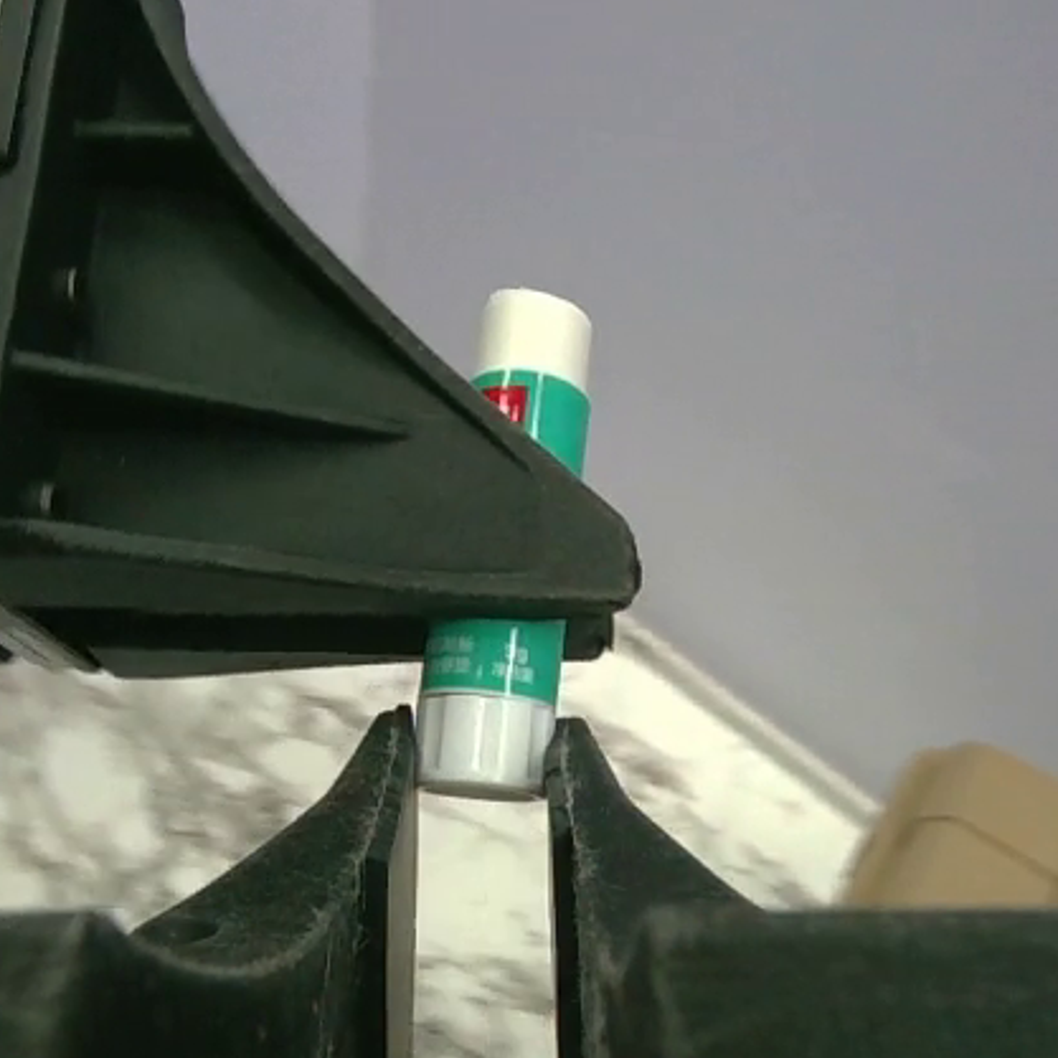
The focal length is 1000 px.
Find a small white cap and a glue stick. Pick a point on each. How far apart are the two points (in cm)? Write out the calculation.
Small white cap: at (534, 331), depth ≈ 14.9 cm
Glue stick: at (488, 704), depth ≈ 13.3 cm
Gap in the image plane ≈ 5.4 cm
Depth gap = 14.9 - 13.3 = 1.6 cm
Straight-line distance = √(gap in the image plane² + depth gap²) = √(5.4² + 1.6²) = 5.6 cm
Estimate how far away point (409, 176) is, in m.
0.76
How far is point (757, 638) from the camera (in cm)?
70.3
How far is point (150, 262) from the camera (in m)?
0.14
